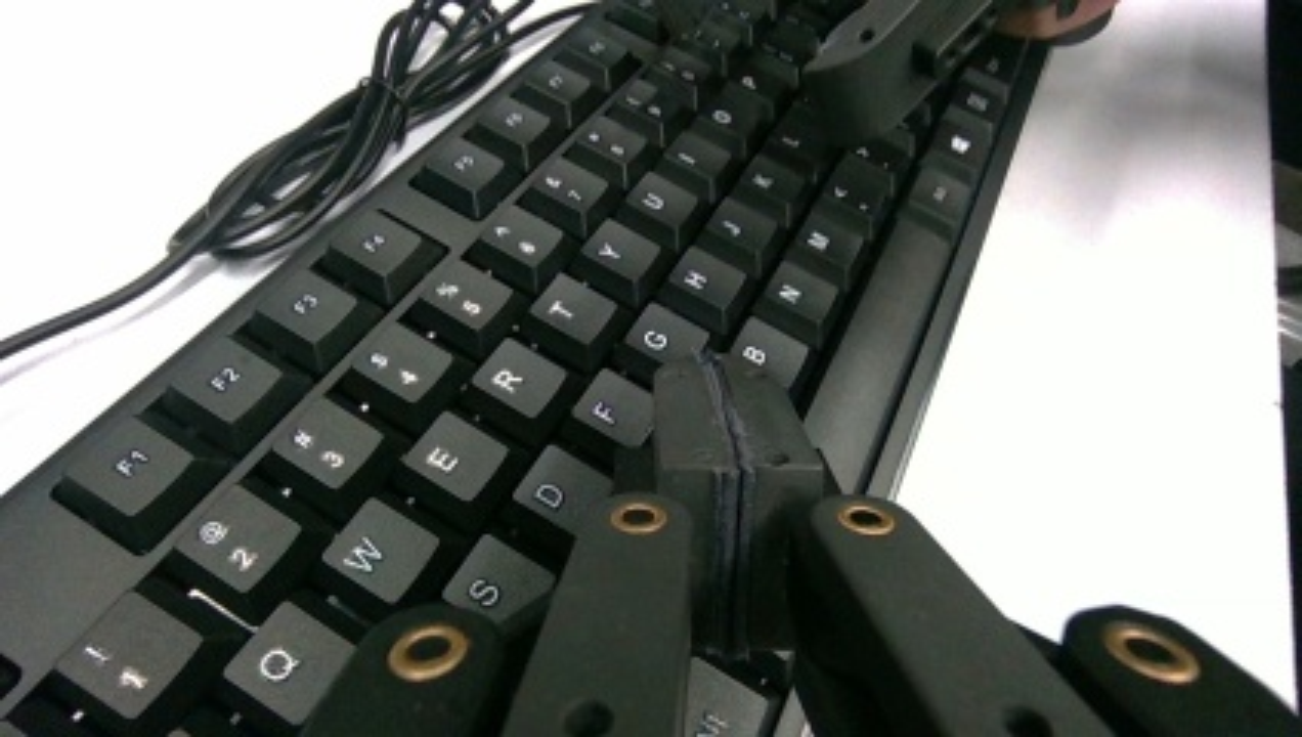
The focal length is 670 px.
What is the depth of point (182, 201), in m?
0.16
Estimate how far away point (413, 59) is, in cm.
19.5
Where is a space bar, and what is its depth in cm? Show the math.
Location: (852, 409)
Opposite edges: (845, 337), (909, 367)
Apparent size = √((909 − 845)² + (367 − 337)²) = 71 px
Actual size ≈ 1.5 cm
Distance = focal length × actual size / apparent size = 670 × 1.5 / 71 = 14.2 cm
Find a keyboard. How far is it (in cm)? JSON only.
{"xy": [351, 468], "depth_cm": 11.0}
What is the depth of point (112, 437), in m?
0.10
